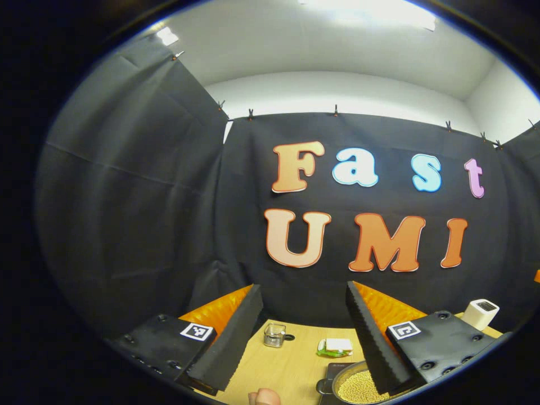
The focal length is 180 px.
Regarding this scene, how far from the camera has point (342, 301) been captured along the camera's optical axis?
607 millimetres

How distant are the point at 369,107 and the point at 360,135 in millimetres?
371

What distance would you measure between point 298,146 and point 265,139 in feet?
0.537

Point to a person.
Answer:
[265, 397]

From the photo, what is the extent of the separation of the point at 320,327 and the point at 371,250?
467 millimetres

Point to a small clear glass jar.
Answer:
[274, 335]

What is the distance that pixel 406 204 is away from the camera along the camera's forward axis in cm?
56.1

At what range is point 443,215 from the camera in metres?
0.498

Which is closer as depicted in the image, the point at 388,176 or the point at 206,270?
the point at 388,176

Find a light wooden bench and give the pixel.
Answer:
[288, 365]

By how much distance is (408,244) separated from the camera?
530 mm

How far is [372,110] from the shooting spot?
0.775 m

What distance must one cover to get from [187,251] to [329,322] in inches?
29.09

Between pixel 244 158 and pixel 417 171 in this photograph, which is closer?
pixel 417 171

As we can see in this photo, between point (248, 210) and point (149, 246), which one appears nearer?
point (149, 246)

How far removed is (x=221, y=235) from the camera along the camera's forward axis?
82.4 cm

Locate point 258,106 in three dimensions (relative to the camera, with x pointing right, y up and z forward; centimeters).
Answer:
(-9.9, 68.9, 99.7)

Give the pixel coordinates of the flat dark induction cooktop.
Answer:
(333, 368)

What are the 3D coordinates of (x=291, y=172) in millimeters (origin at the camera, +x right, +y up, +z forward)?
(83, 139, 715)

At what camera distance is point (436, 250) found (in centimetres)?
49.0

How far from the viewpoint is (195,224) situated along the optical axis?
77.5 centimetres
